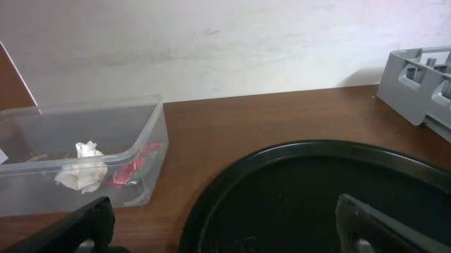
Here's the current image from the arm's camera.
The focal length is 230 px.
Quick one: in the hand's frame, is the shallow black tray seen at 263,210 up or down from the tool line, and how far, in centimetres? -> down 15.3 cm
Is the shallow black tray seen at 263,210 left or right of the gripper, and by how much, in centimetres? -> right 4.8 cm
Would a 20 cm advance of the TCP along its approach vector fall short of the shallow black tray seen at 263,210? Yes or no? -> no
